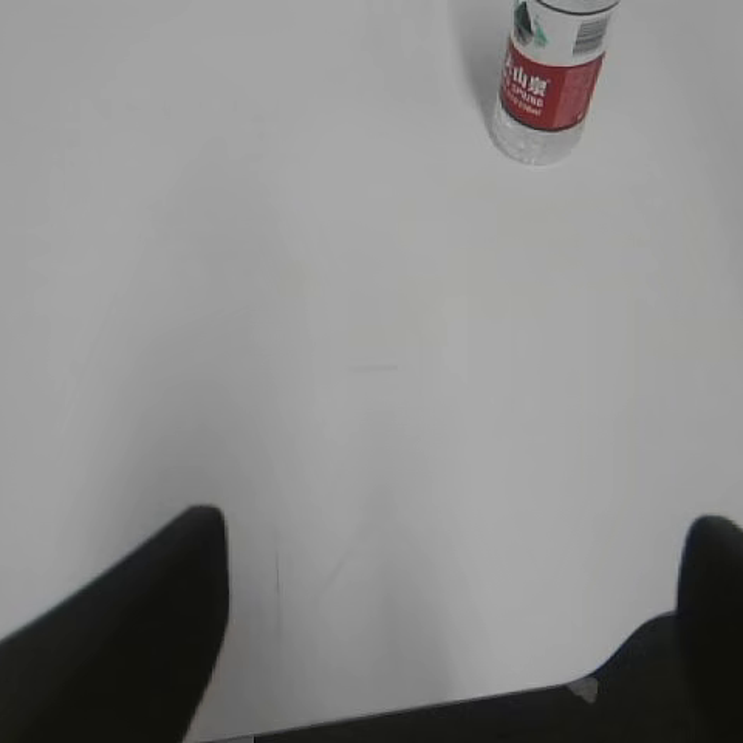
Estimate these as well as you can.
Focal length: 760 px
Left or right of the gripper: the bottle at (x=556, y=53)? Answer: From what I can see, right.
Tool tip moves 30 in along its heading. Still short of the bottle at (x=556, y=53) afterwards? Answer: no
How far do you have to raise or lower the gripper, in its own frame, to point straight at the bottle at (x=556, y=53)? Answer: Shift 2.8 in up.
